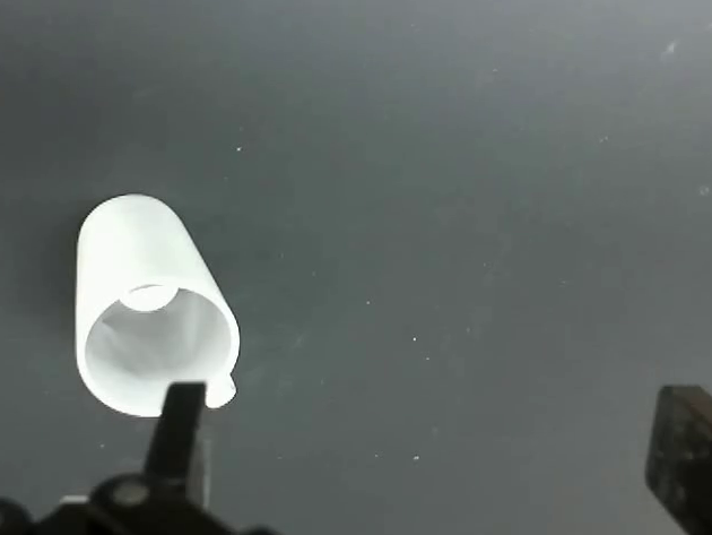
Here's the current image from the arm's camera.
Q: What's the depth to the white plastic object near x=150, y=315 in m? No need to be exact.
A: 0.53
